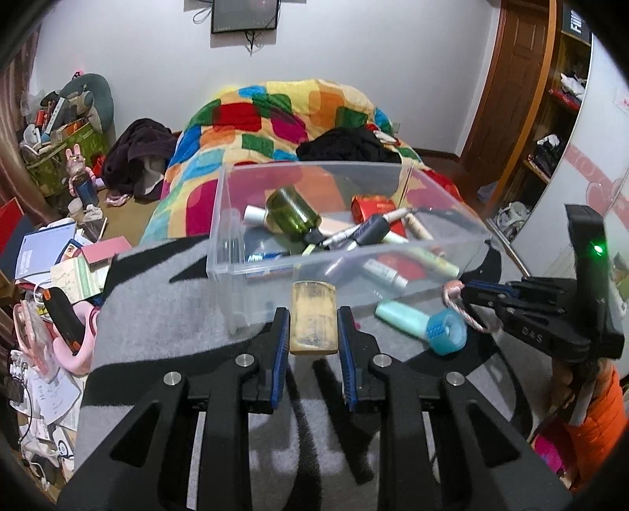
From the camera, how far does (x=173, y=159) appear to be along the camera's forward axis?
0.616 m

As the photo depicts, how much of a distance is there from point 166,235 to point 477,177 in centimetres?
250.9

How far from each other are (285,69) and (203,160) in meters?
1.213

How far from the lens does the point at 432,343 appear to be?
0.173 meters

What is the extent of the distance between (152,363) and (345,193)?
0.285m

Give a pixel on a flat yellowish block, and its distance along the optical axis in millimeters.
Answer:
(313, 324), 120 millimeters

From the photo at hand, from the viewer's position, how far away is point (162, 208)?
1.476ft

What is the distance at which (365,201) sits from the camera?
0.976 feet

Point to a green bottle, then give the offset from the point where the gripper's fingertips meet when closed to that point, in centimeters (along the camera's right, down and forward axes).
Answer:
[293, 210], offset (-2.2, -7.9, 11.5)

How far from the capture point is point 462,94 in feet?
5.197

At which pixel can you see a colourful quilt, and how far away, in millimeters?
(275, 114), 702 millimeters

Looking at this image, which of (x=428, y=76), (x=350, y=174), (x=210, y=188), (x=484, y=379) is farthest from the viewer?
(x=428, y=76)

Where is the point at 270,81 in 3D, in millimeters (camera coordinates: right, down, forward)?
(-166, -647, 733)

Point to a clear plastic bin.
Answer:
(275, 269)

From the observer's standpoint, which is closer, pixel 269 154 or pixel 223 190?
pixel 223 190

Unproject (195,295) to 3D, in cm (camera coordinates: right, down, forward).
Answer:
(-10.7, 3.7, 19.7)

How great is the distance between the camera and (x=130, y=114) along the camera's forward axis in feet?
3.553

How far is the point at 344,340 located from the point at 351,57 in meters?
1.852

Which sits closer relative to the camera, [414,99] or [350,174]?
[350,174]

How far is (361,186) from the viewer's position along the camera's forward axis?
30.5cm

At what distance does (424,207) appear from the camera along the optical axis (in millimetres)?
298
